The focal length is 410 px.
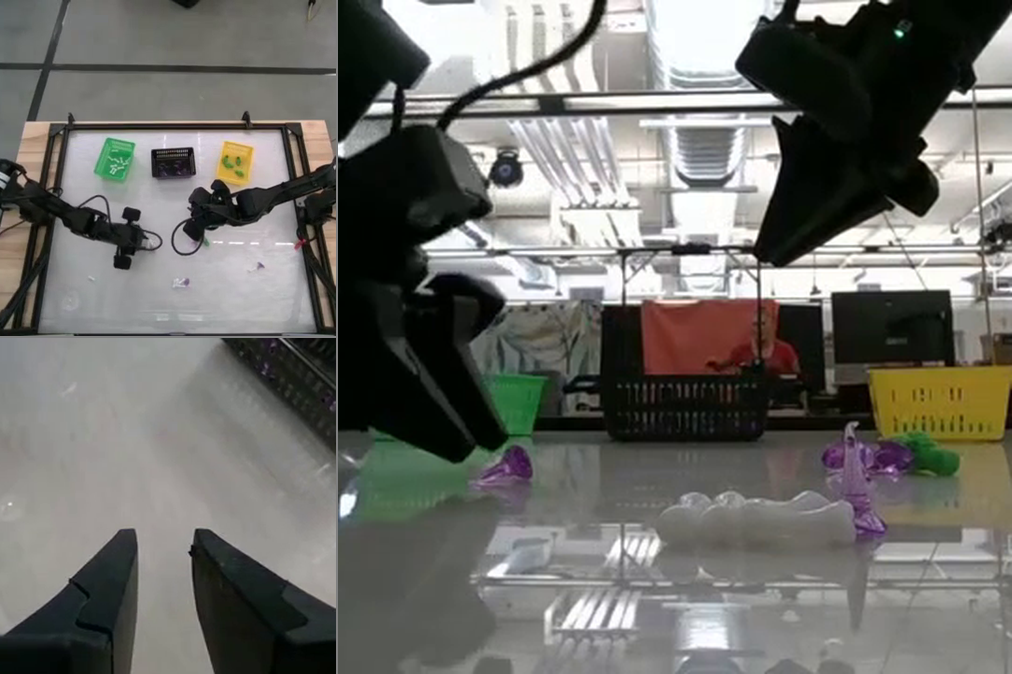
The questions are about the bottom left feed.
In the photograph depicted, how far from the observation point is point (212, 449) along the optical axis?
25.1 cm

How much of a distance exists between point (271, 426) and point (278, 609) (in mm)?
209

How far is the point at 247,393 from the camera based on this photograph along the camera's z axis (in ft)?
0.876

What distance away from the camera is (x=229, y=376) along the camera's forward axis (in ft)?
0.886

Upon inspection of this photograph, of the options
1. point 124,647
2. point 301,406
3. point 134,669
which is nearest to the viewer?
point 124,647

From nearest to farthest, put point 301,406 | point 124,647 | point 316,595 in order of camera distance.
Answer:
point 124,647
point 316,595
point 301,406

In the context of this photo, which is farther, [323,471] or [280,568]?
[323,471]

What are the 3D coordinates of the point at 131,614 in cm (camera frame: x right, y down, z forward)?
(-0.8, 2.2, 8.4)

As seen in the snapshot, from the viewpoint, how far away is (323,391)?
220mm

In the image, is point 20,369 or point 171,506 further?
point 20,369

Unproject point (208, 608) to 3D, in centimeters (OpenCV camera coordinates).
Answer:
(0.9, 2.3, 9.3)

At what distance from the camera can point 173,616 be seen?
0.713ft

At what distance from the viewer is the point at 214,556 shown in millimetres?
91

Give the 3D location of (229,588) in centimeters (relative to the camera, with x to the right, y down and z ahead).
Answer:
(1.2, 1.6, 8.1)

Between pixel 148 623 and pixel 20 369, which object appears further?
pixel 20 369

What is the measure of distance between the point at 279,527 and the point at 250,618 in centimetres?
17.4

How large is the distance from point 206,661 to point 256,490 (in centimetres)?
9.9

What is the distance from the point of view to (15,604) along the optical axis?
0.690 feet

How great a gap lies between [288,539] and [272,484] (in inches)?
1.33

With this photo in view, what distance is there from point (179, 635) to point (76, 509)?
0.289ft

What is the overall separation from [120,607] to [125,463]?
18.1 cm

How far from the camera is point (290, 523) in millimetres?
241

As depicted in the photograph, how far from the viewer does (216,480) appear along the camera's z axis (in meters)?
0.245
